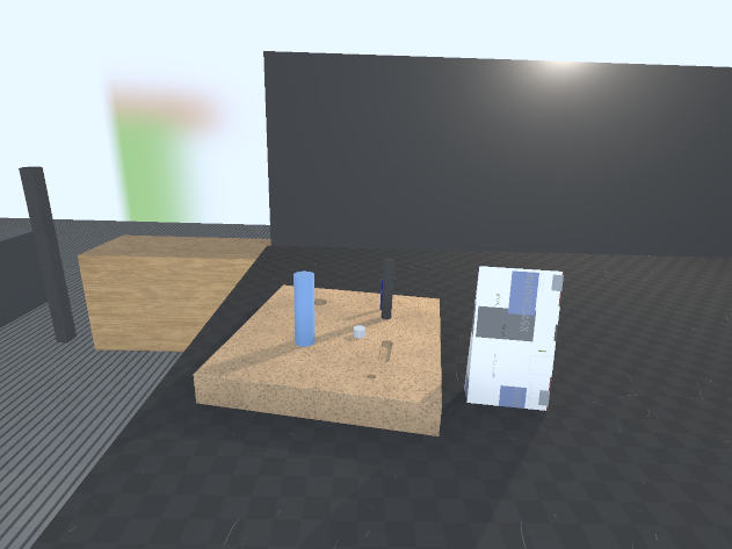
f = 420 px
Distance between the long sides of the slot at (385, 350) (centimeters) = 1.0 cm
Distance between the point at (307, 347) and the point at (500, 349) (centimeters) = 17.0 cm
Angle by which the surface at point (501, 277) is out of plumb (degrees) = 11 degrees
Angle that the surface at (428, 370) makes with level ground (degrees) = 0 degrees
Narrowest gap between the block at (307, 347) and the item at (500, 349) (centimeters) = 2.4 cm
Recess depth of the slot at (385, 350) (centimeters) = 0.5 cm
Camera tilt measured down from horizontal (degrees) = 19 degrees
